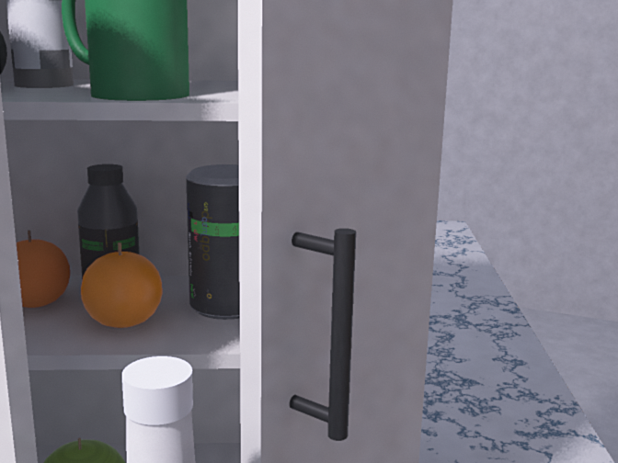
**Question:** How far back from the lens is the point at 337,118? Reply in plain English.
**Answer:** Around 39.3 cm.

**Question:** How far back from the lens is the can at 213,241? Reply in plain English.
**Answer:** Around 59.4 cm.

**Question:** How far back from the lens is the point at 272,71? Reply in plain English.
**Answer:** Around 34.1 cm.

